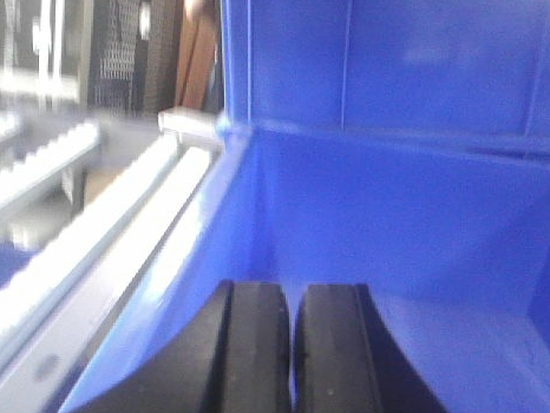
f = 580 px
Of the surface at (210, 401) and the surface at (508, 87), which one is farther from the camera?
Answer: The surface at (508, 87)
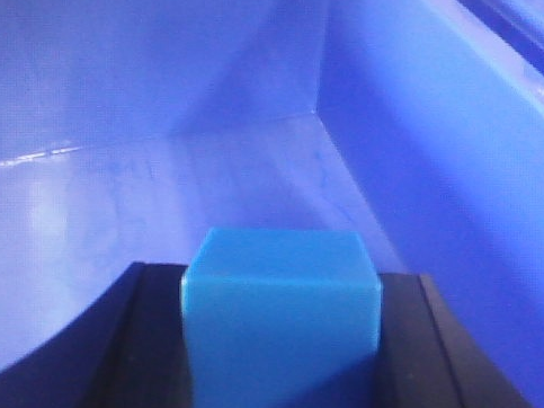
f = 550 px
Of the surface at (107, 9) and the surface at (195, 383), which one is farther from the camera?
Answer: The surface at (107, 9)
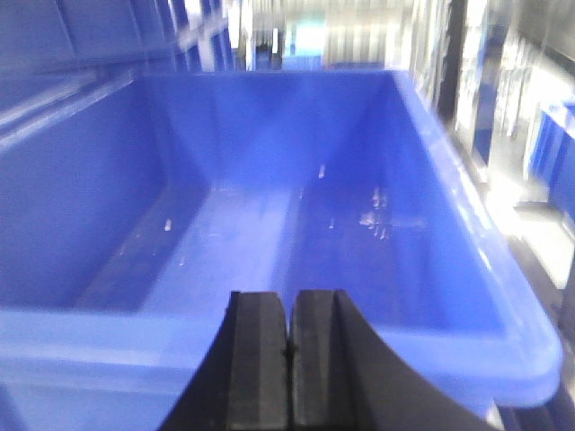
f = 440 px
Of the surface at (236, 240) and the surface at (429, 283), which one is farther from the camera?
Answer: The surface at (236, 240)
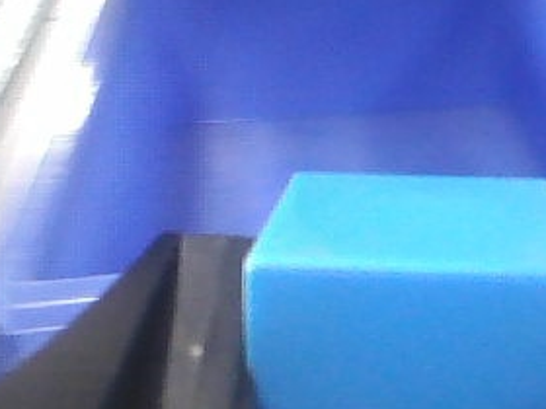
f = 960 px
Of the surface at (32, 39) and the surface at (270, 374), which one is farther from the camera?
Answer: The surface at (32, 39)
